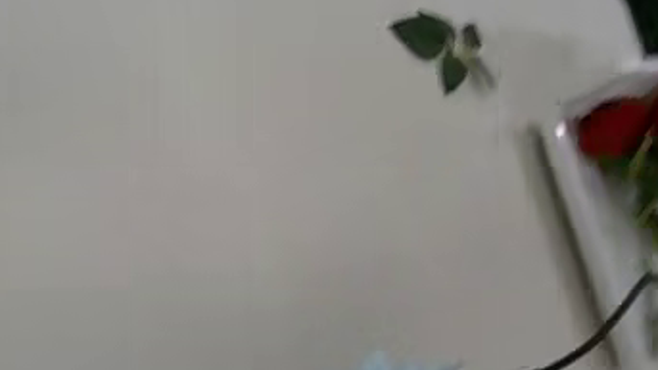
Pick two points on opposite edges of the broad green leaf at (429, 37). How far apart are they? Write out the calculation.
True size: about 5.3 cm
Edges: (409, 17), (443, 51)
Apparent size = sqrt((443 - 409)^2 + (51 - 17)^2) = 48 px
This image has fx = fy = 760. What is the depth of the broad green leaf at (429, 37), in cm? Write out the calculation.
Depth = focal length * true size / apparent size = 760 * 5.3 / 48 = 83.9 cm
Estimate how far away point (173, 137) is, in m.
0.56
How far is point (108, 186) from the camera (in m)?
0.52
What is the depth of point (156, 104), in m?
0.56
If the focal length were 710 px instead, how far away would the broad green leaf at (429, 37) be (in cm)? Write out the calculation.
Depth = focal length * true size / apparent size = 710 * 5.3 / 48 = 78.4 cm
